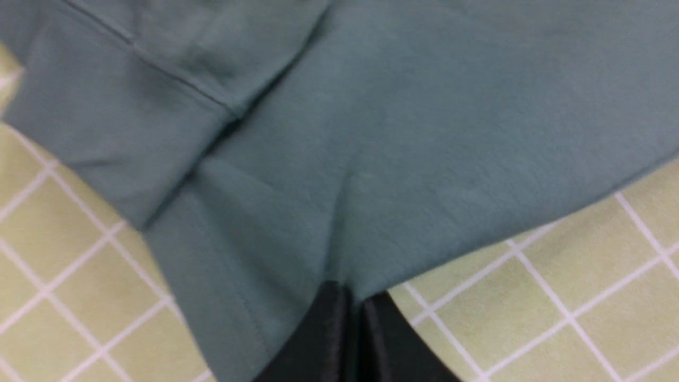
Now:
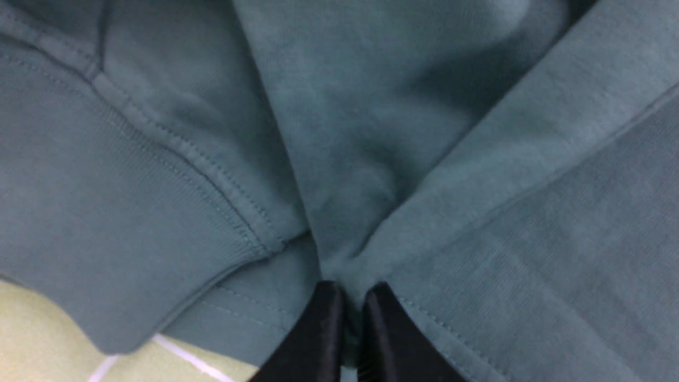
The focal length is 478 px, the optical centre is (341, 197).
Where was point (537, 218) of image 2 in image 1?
out of view
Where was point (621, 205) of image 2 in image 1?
out of view
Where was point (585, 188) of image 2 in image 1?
out of view
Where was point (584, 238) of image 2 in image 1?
out of view
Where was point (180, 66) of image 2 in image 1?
out of view
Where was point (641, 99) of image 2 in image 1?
out of view
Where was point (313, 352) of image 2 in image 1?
on the gripper
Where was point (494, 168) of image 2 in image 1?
out of view
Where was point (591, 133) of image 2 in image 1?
out of view
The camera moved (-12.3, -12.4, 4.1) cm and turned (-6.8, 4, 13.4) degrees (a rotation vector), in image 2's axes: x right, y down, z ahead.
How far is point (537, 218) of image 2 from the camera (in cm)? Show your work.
Same point in image 1: out of view, so can't triangulate
Depth by eye ≈ 12.9 cm
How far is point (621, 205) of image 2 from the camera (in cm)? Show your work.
Same point in image 1: out of view, so can't triangulate
Depth by eye ≈ 12.8 cm
